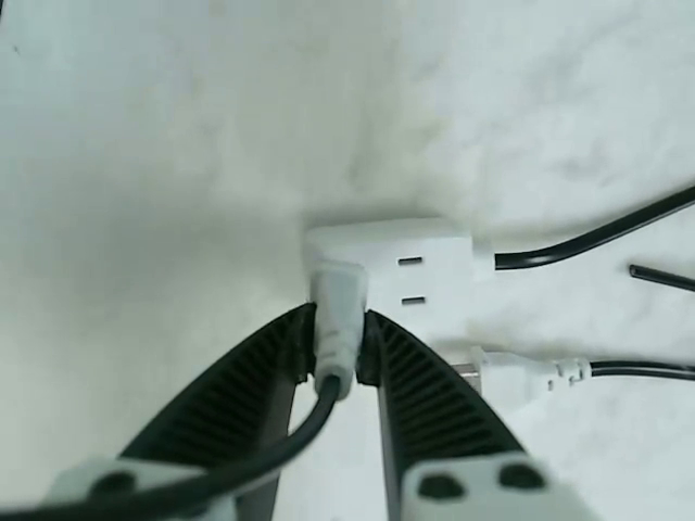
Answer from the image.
[request] At what distance from the camera does point (63, 97) appear?
[reply] 141 millimetres
[request] How far into the scene is point (236, 172), counting from the camera?
[reply] 147 millimetres
[request] The plug near (335, 296) is it farther from camera than point (582, 188)?
[reply] no
[request] Say the depth of the socket near (404, 253).
[reply] 145 millimetres
[request] For this image, is the camera closer to point (123, 312) or not, when compared with point (281, 330)?
[reply] no
[request] How far into the scene is point (189, 214), counting from the camera?
[reply] 150 millimetres
[request] Compute the depth of point (593, 113) in camera coordinates.
[reply] 144 millimetres
[request] How far is point (123, 312) located from the plug near (335, 296)?
[reply] 75 millimetres
